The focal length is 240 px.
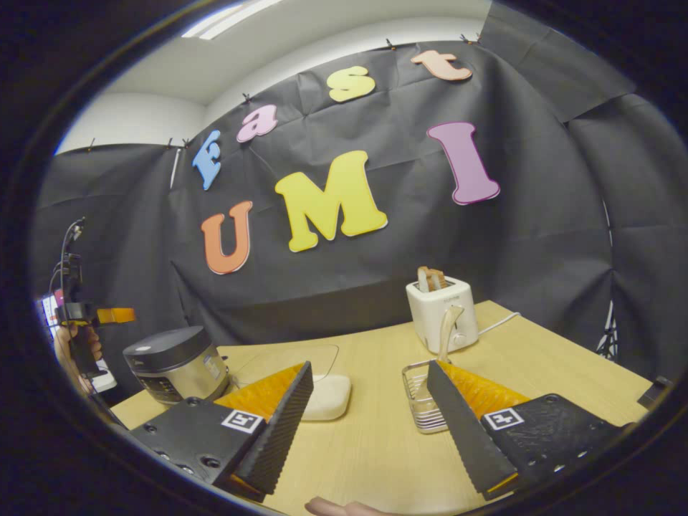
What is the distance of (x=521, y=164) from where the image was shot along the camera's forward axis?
530 millimetres

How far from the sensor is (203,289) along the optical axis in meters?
0.96

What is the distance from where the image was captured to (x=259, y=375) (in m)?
0.56

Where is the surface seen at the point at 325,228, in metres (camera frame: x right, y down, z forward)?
(-0.060, -0.112, 0.767)

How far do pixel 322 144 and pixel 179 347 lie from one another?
2.723 ft

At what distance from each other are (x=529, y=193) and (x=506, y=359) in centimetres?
55.7

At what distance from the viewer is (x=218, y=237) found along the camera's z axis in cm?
93.4

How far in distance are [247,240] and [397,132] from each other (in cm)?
70.4

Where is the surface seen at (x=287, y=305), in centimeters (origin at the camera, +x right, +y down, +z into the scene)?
(-21.1, 19.3, 83.2)

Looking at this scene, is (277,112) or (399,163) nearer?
(399,163)

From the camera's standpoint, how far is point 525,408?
2.14 inches

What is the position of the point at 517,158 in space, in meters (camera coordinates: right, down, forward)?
(0.528, -0.378, 0.532)

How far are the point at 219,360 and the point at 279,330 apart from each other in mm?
394

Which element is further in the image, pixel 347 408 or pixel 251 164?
pixel 251 164

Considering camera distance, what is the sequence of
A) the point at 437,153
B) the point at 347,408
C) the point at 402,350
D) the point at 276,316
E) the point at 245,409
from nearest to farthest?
the point at 245,409 < the point at 347,408 < the point at 402,350 < the point at 437,153 < the point at 276,316

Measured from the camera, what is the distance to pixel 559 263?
19.78 inches

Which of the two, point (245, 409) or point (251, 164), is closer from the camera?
point (245, 409)

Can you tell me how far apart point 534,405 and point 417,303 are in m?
0.46

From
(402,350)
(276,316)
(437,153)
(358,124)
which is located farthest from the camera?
(276,316)

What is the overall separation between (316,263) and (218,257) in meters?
0.48

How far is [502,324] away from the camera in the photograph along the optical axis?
1.582 feet

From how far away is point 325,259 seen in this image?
774 mm

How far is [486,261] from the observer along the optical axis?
62.9cm
